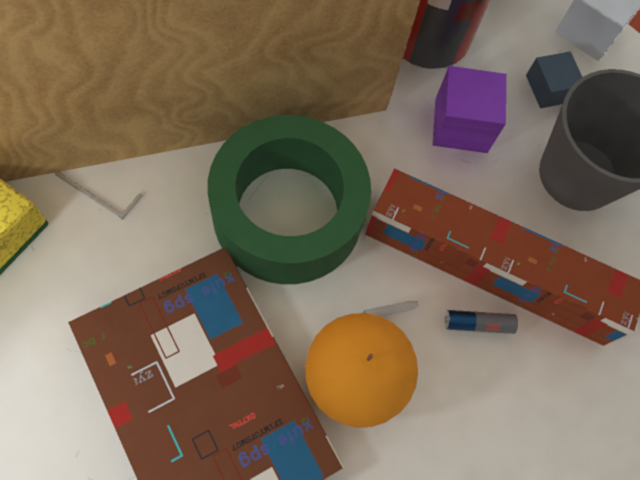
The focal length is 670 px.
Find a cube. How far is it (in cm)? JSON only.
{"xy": [470, 109], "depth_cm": 50.5}
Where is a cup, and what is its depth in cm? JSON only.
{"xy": [599, 137], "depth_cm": 54.1}
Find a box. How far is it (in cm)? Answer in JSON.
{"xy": [506, 259], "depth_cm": 46.2}
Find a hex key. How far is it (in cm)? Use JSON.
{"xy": [98, 199], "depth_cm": 50.3}
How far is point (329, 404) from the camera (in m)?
0.41
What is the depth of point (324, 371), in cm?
41.3
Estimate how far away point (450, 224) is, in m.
0.47
